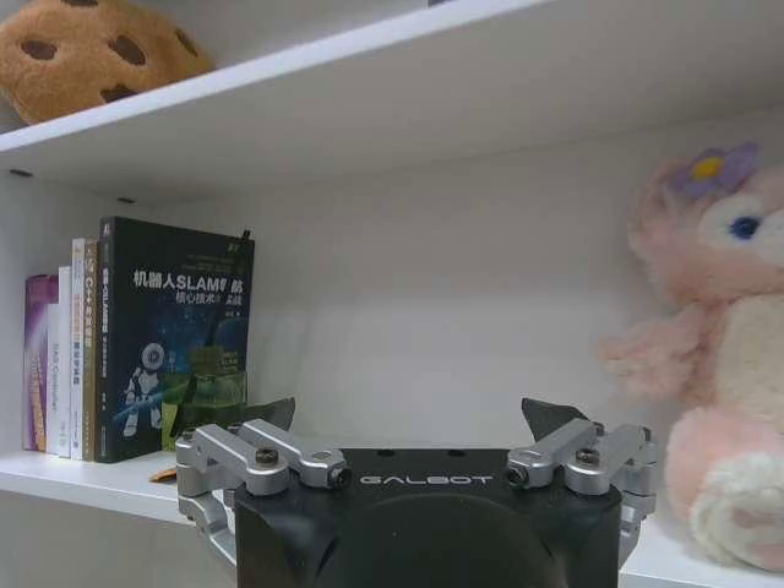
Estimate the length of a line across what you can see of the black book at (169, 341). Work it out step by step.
Actual size ≈ 18.7 cm
Opposite edges: (98, 339), (247, 344)
Size in the image = √((247 − 98)² + (344 − 339)²) = 149 px
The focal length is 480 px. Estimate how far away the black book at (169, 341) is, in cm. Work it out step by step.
Depth = focal length × actual size / size in the image = 480 × 18.7 / 149 = 60.2 cm
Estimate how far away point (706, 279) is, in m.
0.355
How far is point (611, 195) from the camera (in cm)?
47.8
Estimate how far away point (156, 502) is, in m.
0.387
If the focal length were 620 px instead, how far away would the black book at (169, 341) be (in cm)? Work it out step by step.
Depth = focal length × actual size / size in the image = 620 × 18.7 / 149 = 77.8 cm
